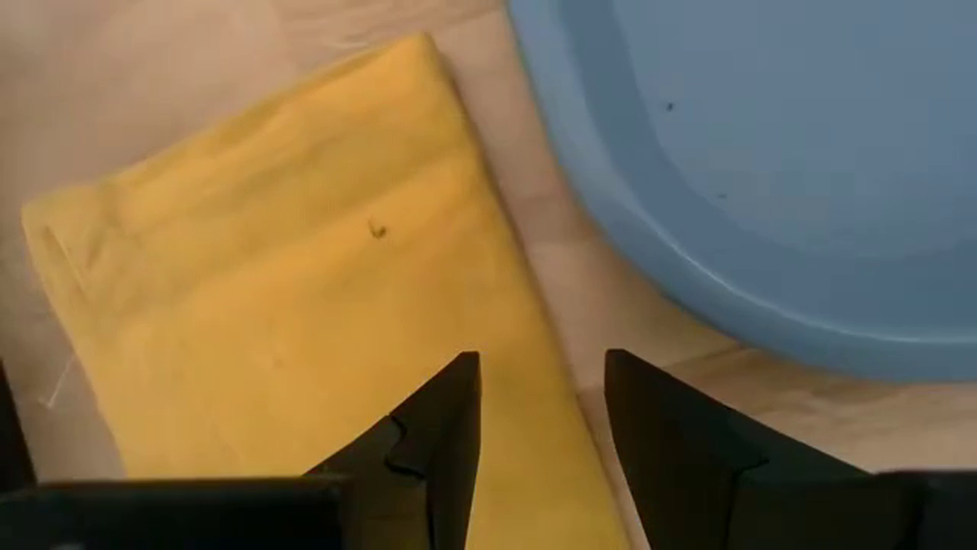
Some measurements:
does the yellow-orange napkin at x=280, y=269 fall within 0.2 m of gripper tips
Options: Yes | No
Yes
